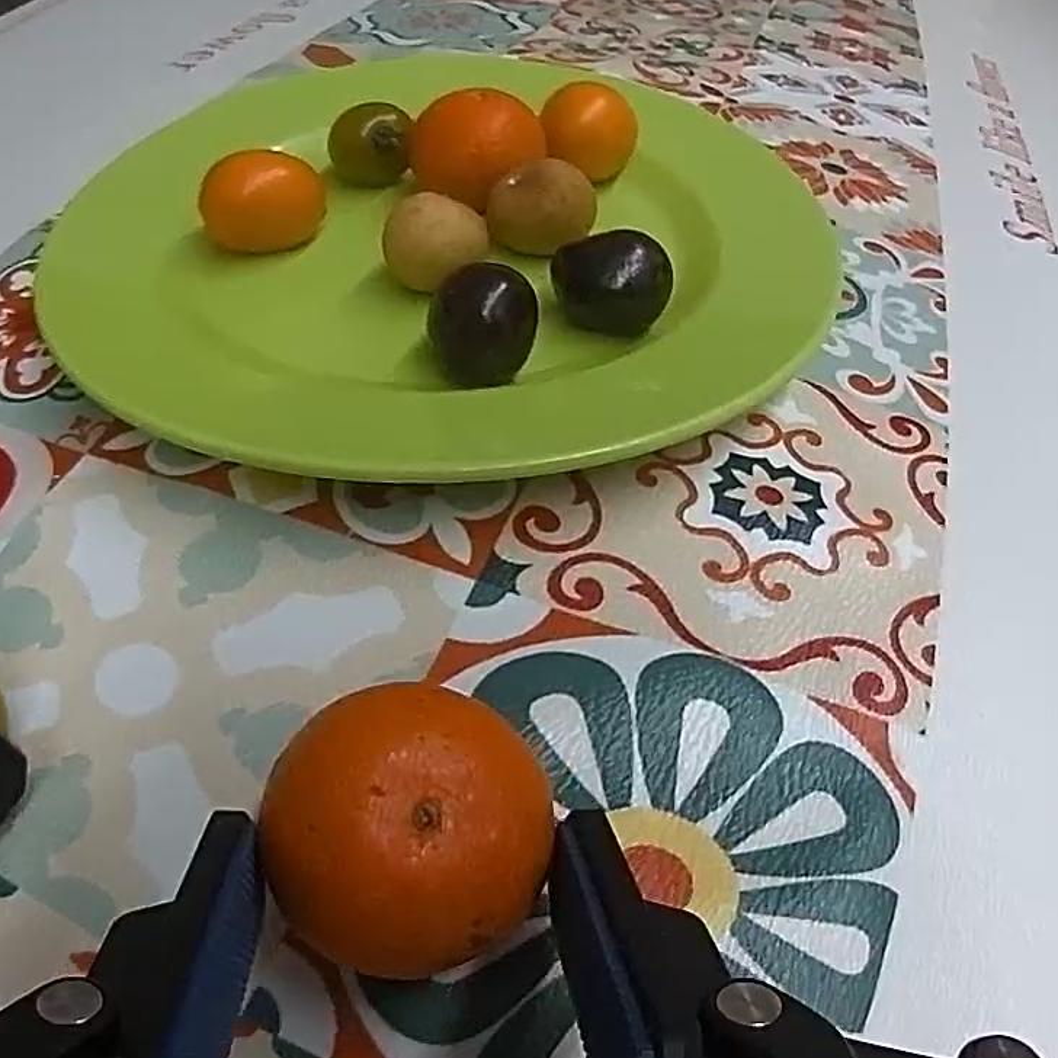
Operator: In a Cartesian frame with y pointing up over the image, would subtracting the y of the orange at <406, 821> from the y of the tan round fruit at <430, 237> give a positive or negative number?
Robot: positive
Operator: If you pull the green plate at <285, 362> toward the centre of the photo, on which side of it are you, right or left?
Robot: right
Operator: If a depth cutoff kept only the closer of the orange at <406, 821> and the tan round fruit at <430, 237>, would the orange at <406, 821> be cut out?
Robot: no
